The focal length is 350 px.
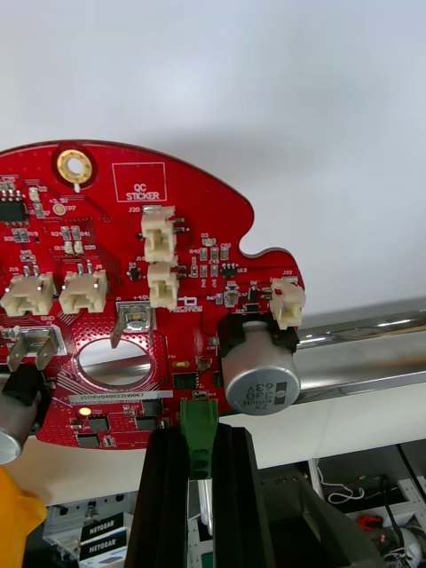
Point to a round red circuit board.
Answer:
(133, 292)

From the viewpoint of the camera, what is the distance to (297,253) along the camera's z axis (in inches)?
6.22

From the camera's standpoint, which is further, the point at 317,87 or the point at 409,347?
the point at 409,347

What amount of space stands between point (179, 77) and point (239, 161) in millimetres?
35

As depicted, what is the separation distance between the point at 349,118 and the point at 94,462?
25.4 cm

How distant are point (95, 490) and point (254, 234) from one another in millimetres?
238

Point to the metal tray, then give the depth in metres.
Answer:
(356,356), 0.181 metres

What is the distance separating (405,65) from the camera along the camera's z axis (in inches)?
4.66

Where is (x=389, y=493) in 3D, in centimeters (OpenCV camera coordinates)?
(110.8, 131.1, 206.6)

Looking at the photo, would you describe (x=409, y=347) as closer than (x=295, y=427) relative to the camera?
Yes

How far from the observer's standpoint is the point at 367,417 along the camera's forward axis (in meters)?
0.258

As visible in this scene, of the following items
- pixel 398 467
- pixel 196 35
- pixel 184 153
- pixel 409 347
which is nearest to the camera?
pixel 196 35

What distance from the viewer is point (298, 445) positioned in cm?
26.8

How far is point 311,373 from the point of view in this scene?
176 mm

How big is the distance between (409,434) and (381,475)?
7.268 feet

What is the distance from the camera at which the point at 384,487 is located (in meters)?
2.046

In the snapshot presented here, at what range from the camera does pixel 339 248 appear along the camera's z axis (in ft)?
0.524

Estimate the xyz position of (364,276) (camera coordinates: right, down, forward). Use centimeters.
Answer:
(7.9, 0.1, 17.2)

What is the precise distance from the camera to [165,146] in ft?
0.403
